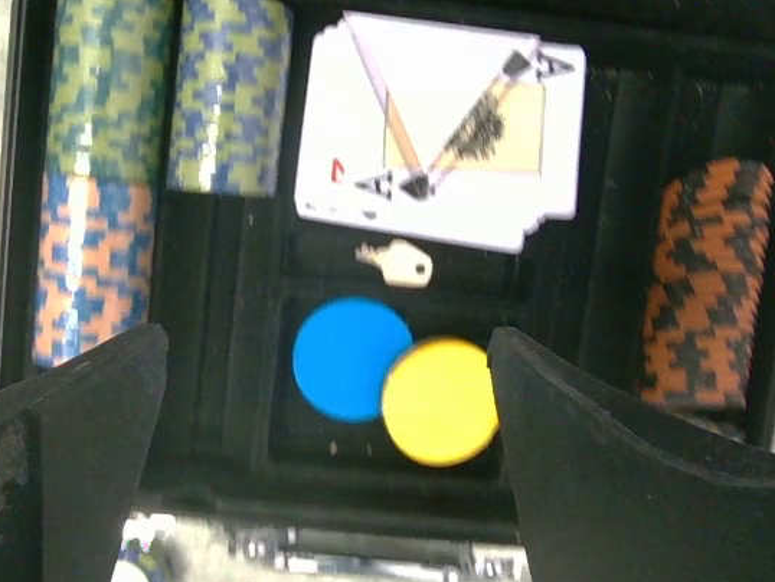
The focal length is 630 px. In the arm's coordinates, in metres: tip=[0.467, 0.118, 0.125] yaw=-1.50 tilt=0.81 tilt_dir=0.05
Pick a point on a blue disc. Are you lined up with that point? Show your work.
Blue disc: at (352, 342)
Where the gripper would land if it went straight down: (331, 292)
Error right in the picture ≈ 0.009 m
Error up in the picture ≈ -0.020 m
Picture right, in the arm's axes = (cos(yaw), sin(yaw)) = (cos(-1.50), sin(-1.50)) = (0.071, -0.997)
Picture up, in the arm's axes = (-sin(yaw), cos(yaw)) = (0.997, 0.071)
Move = error right × picture right + error up × picture up = 0.009 × (0.071, -0.997) + (-0.020) × (0.997, 0.071) = (-0.019, -0.010) m
Goal = tip + move = (0.467, 0.118) + (-0.019, -0.010) = (0.448, 0.108) m
Length of the move = √((-0.019)² + (-0.010)²) = 0.021 m
Lined up (within 0.02 m)? 0.021 ≥ 0.02, so no
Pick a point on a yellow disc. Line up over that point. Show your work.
Yellow disc: at (441, 414)
Where the gripper would land if it went straight down: (331, 292)
Error right in the picture ≈ 0.044 m
Error up in the picture ≈ -0.048 m
Picture right, in the arm's axes = (cos(yaw), sin(yaw)) = (cos(-1.50), sin(-1.50)) = (0.071, -0.997)
Picture up, in the arm's axes = (-sin(yaw), cos(yaw)) = (0.997, 0.071)
Move = error right × picture right + error up × picture up = 0.044 × (0.071, -0.997) + (-0.048) × (0.997, 0.071) = (-0.045, -0.047) m
Goal = tip + move = (0.467, 0.118) + (-0.045, -0.047) = (0.422, 0.071) m
Length of the move = √((-0.045)² + (-0.047)²) = 0.065 m
Lined up before the move (within 0.02 m)? 0.065 ≥ 0.02, so no
